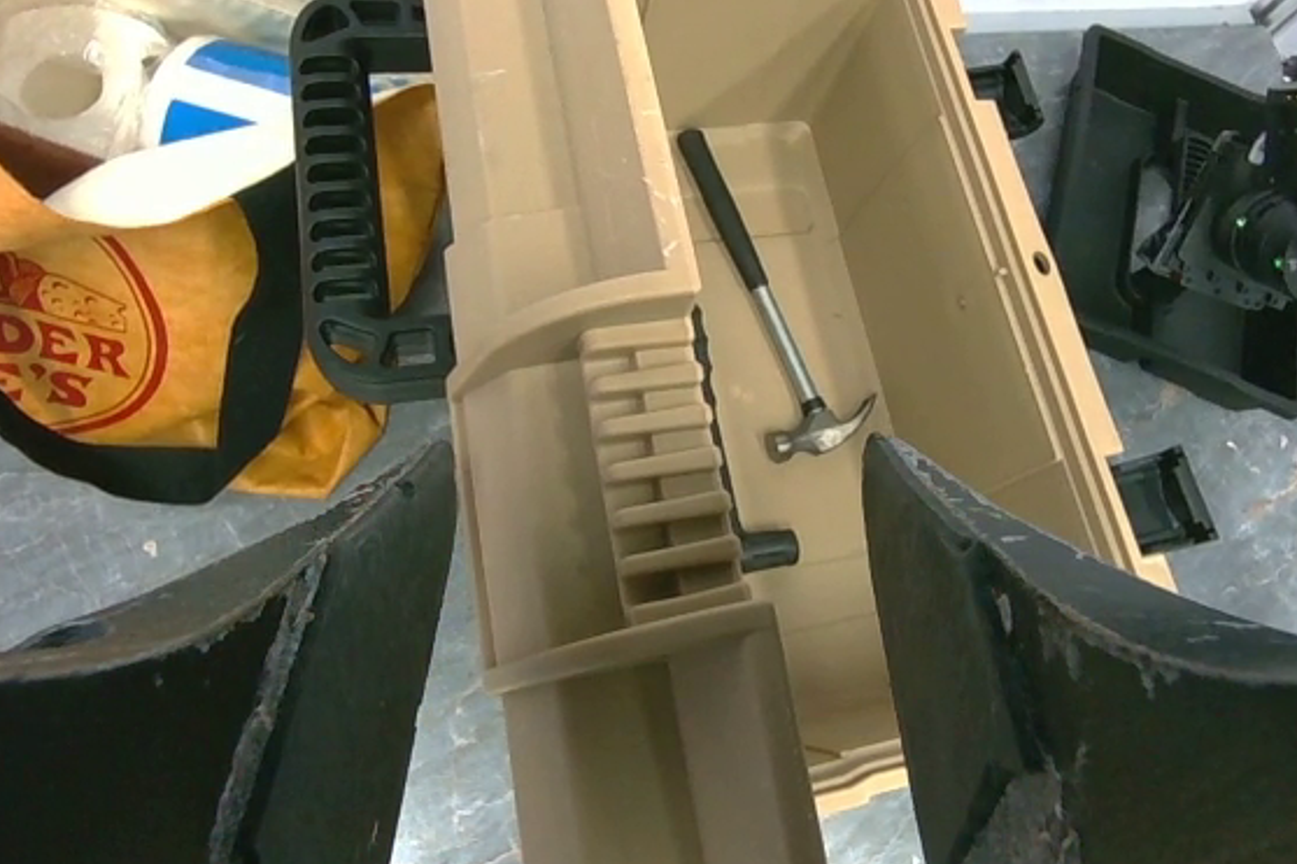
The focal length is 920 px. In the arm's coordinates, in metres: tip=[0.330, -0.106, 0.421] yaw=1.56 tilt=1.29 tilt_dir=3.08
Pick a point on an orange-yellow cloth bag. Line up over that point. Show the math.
Orange-yellow cloth bag: pixel (101, 322)
Where the gripper would land: (658, 467)
Error right in the picture: about -0.213 m
Error up in the picture: about 0.140 m
Picture right, in the arm's axes = (cos(yaw), sin(yaw)) = (cos(1.56), sin(1.56)) = (0.011, 1.000)
Picture up, in the arm's axes = (-sin(yaw), cos(yaw)) = (-1.000, 0.011)
Move = error right * picture right + error up * picture up = -0.213 * (0.011, 1.000) + 0.140 * (-1.000, 0.011) = (-0.142, -0.211) m
Goal = tip + move = (0.330, -0.106) + (-0.142, -0.211) = (0.188, -0.317) m
Length of the move = sqrt((-0.142)^2 + (-0.211)^2) = 0.254 m
Already lined up (within 0.02 m)? 0.254 >= 0.02, so no
